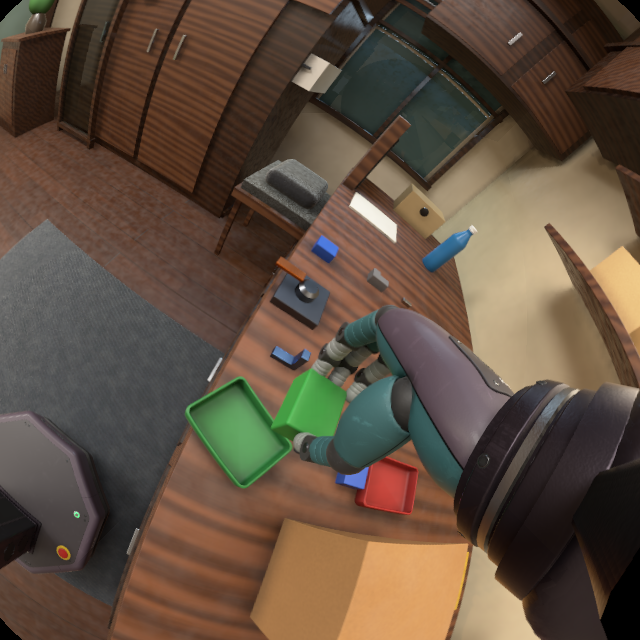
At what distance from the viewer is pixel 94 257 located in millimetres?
971

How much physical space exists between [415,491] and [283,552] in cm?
28.6

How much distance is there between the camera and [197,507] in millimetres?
253

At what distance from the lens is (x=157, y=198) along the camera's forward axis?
4.448ft

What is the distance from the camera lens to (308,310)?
49.7cm

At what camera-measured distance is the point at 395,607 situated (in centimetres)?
14.2

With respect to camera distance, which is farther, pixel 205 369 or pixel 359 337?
pixel 205 369

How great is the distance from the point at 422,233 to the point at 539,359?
2.585ft

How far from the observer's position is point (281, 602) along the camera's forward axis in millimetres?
180

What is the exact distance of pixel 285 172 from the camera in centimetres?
108.4

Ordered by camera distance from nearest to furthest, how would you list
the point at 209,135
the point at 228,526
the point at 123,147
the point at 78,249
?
the point at 228,526, the point at 78,249, the point at 209,135, the point at 123,147

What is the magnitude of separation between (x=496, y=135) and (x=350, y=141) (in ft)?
3.495

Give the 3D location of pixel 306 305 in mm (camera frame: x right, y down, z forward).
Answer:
(-26, -28, 500)

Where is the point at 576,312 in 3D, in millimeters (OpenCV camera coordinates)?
(882, -26, 600)

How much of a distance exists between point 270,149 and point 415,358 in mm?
1838

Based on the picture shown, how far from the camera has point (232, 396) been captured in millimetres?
357

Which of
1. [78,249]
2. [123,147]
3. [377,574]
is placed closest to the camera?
[377,574]

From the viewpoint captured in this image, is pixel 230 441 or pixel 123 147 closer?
pixel 230 441

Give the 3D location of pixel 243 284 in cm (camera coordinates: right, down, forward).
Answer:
(-43.2, -20.0, 143.8)

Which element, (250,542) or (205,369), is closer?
(250,542)

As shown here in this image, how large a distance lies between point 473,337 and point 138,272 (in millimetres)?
1626

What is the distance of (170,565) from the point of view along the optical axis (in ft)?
0.614

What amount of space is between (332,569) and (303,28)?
1.634m
